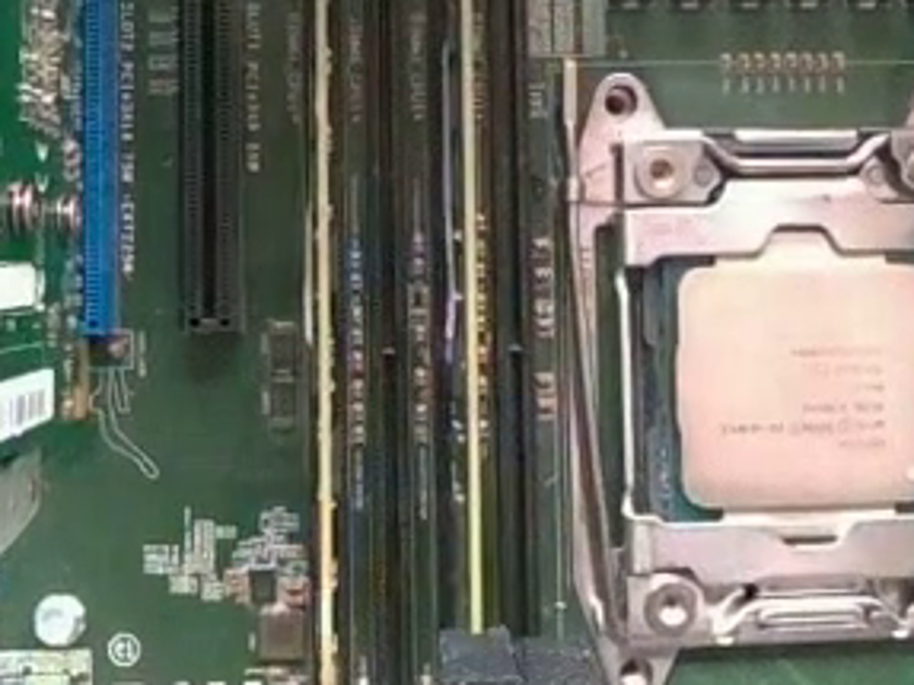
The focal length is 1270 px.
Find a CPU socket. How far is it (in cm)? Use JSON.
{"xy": [794, 387], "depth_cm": 20.3}
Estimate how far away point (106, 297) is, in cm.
20.0
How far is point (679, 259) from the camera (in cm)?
20.6
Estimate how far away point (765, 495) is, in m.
0.202
